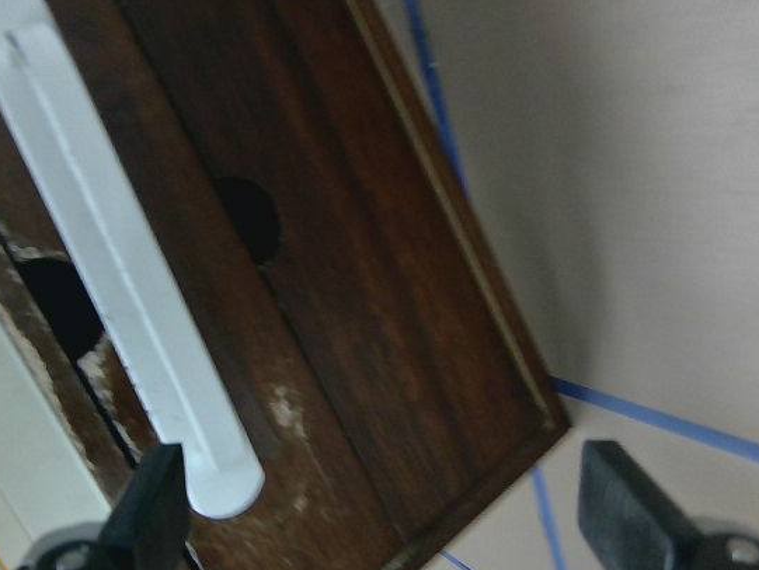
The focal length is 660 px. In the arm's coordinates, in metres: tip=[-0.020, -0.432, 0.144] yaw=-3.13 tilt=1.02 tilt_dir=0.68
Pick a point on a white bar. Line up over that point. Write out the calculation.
White bar: pixel (39, 93)
Where the gripper would land: (720, 203)
Gap right in the picture ≈ -0.155 m
Gap up in the picture ≈ 0.038 m
Picture right, in the arm's axes = (cos(yaw), sin(yaw)) = (cos(-3.13), sin(-3.13)) = (-1.000, -0.012)
Picture up, in the arm's axes = (-sin(yaw), cos(yaw)) = (0.012, -1.000)
Move = gap right × picture right + gap up × picture up = -0.155 × (-1.000, -0.012) + 0.038 × (0.012, -1.000) = (0.155, -0.036) m
Goal = tip + move = (-0.020, -0.432) + (0.155, -0.036) = (0.135, -0.468) m
Distance to move = √(0.155² + (-0.036)²) = 0.159 m
Lined up to begin with (within 0.02 m)? 0.159 ≥ 0.02, so no
